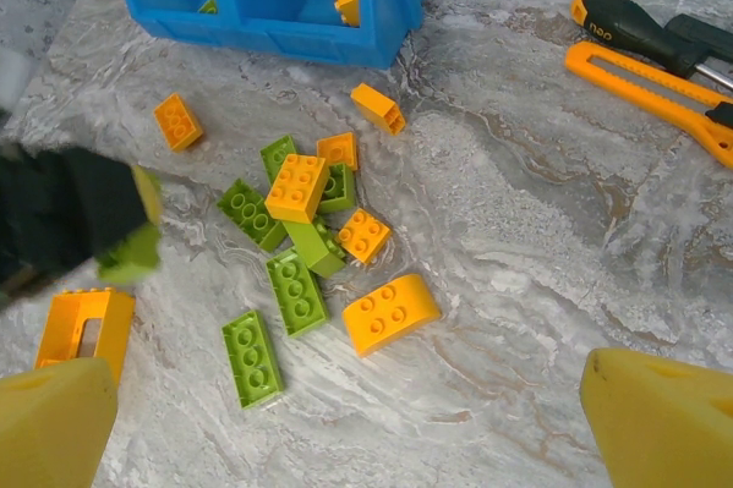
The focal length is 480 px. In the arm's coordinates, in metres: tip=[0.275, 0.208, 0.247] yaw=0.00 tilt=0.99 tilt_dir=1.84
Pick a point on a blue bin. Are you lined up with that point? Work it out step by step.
Blue bin: at (268, 29)
Spot straight below the gripper: (500, 423)
Error right in the picture: about -0.134 m
Error up in the picture: about 0.313 m
Picture right, in the arm's axes = (cos(yaw), sin(yaw)) = (cos(0.00), sin(0.00)) = (1.000, 0.000)
Picture up, in the arm's axes = (-sin(yaw), cos(yaw)) = (0.000, 1.000)
Move = error right * picture right + error up * picture up = -0.134 * (1.000, 0.000) + 0.313 * (0.000, 1.000) = (-0.134, 0.313) m
Target = tip + move = (0.275, 0.208) + (-0.134, 0.313) = (0.141, 0.521) m
Length of the move = sqrt((-0.134)^2 + 0.313^2) = 0.340 m
Lined up (within 0.02 m)? 0.340 >= 0.02, so no
